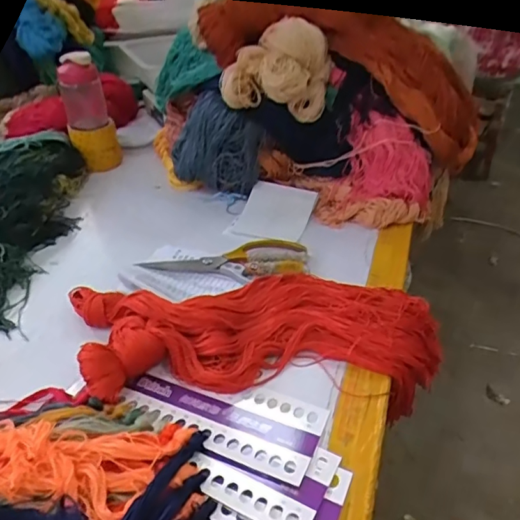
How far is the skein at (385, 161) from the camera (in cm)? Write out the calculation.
Edges: (377, 112), (377, 197)
Real span across the line of sight ≈ 13.5 cm
Span in the image = 197 − 112 = 85 px
Focal length ≈ 480 px
Distance from the camera = focal length × real span ÷ span in the image = 480 × 13.5 ÷ 85 = 76.2 cm
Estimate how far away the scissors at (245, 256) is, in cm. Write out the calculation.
Edges: (137, 266), (307, 252)
Real span across the line of sight ≈ 22.4 cm
Span in the image = √((307 − 137)² + (266 − 252)²) = 171 px
Distance from the camera = focal length × real span ÷ span in the image = 480 × 22.4 ÷ 171 = 62.9 cm
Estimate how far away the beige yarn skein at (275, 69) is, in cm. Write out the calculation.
Edges: (221, 72), (330, 72)
Real span across the line of sight ≈ 16.4 cm
Span in the image = 330 − 221 = 109 px
Distance from the camera = focal length × real span ÷ span in the image = 480 × 16.4 ÷ 109 = 72.2 cm
